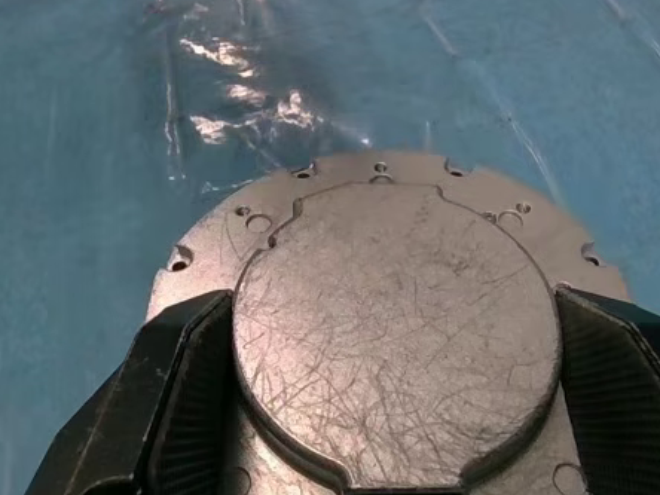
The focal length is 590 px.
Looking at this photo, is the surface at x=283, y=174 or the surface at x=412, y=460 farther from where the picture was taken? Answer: The surface at x=283, y=174.
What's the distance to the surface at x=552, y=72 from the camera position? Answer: 200 mm.
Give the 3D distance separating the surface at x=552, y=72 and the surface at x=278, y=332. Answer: 153 mm.
